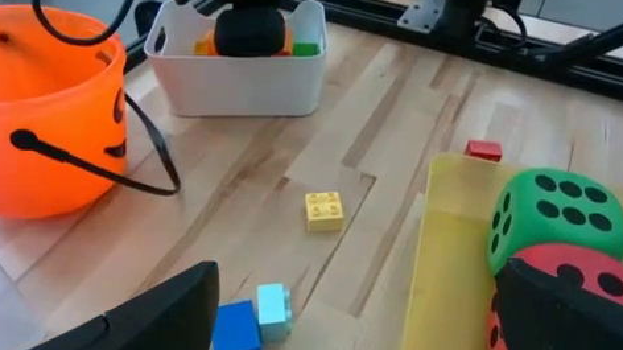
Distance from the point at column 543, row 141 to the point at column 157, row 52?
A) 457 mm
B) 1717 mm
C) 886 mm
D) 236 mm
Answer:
A
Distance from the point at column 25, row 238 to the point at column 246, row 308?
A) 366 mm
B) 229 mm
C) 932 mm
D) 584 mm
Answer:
B
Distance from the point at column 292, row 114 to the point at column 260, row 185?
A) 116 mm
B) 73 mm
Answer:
A
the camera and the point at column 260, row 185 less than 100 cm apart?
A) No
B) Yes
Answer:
B
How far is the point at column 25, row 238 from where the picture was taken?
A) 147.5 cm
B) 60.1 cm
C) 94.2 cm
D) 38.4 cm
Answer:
D
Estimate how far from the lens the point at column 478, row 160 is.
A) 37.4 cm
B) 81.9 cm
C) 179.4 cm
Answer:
A
